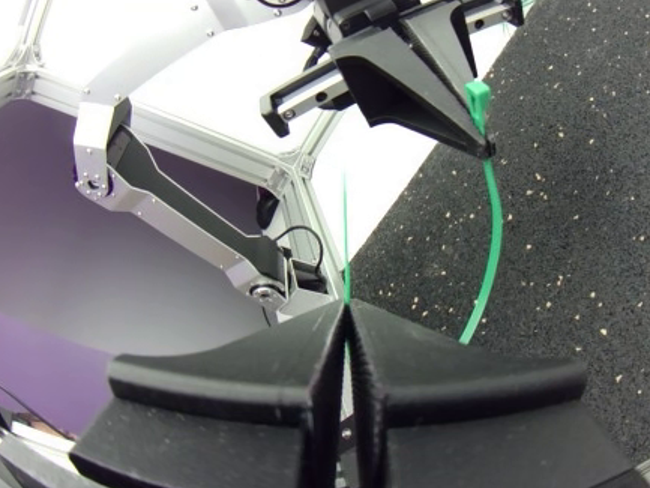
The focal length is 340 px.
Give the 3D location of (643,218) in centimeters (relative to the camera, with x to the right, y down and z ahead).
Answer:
(24.9, -1.4, 18.0)

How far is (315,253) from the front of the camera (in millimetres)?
591

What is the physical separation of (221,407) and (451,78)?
0.433ft

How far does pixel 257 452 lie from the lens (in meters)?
0.036

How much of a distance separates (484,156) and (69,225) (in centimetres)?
163.0

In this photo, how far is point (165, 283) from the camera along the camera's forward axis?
1.423 metres

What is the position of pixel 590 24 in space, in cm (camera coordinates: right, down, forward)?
(29.0, -23.7, 22.9)

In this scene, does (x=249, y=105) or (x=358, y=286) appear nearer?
(x=358, y=286)

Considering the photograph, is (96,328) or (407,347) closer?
(407,347)

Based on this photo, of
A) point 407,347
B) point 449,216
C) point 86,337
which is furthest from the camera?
point 86,337

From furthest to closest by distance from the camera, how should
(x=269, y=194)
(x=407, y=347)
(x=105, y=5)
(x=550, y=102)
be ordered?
1. (x=269, y=194)
2. (x=105, y=5)
3. (x=550, y=102)
4. (x=407, y=347)

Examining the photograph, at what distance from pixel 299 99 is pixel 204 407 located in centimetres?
16.5

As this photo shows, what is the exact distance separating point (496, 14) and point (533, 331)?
0.250 metres

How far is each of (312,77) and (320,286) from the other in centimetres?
37.6

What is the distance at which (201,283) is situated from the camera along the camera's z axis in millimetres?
1536

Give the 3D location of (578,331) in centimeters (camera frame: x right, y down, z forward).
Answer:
(20.2, 7.6, 21.4)

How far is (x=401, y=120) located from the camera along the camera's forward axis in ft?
0.517

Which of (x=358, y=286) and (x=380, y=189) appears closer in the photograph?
(x=358, y=286)

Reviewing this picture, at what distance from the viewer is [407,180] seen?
0.471 meters

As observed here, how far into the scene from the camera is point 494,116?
1.126 ft

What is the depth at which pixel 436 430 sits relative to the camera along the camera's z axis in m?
0.038

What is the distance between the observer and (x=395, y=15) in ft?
0.467

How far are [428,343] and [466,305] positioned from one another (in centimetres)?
29.1
